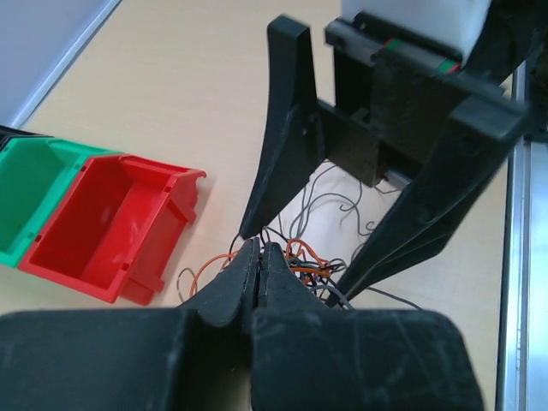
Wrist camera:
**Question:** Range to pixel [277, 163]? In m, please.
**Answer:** About 0.179 meters.

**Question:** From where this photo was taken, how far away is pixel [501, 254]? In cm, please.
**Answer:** That's 35.5 centimeters.

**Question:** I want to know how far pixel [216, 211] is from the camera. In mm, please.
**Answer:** The depth is 423 millimeters.

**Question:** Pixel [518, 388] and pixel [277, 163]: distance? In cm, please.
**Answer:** About 31.4 centimeters, straight-line.

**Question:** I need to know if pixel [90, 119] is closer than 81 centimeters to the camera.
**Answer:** yes

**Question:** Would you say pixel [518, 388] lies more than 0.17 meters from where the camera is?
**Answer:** yes

